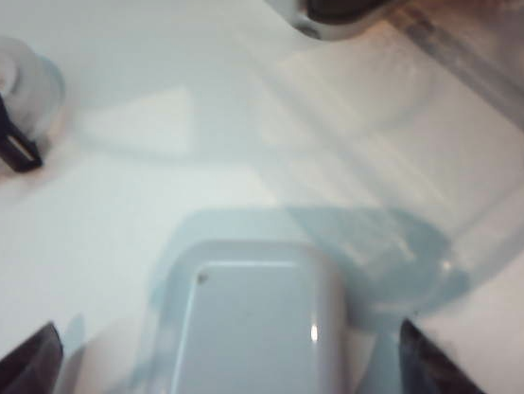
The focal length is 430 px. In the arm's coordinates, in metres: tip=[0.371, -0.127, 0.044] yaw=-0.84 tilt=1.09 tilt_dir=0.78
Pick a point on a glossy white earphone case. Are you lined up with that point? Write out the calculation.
Glossy white earphone case: at (252, 317)
Where the gripper would land if lowered straight down: (228, 340)
Gap right in the picture ≈ 0.006 m
Gap up in the picture ≈ 0.002 m
Picture right, in the arm's axes = (cos(yaw), sin(yaw)) = (cos(-0.84), sin(-0.84)) = (0.667, -0.745)
Picture up, in the arm's axes = (-sin(yaw), cos(yaw)) = (0.745, 0.667)
Move = gap right × picture right + gap up × picture up = 0.006 × (0.667, -0.745) + 0.002 × (0.745, 0.667) = (0.005, -0.003) m
New position = tip + move = (0.371, -0.127) + (0.005, -0.003) = (0.376, -0.130) m
Length of the move = √(0.005² + (-0.003)²) = 0.006 m
Lined up (within 0.02 m)? 0.006 < 0.02, so yes
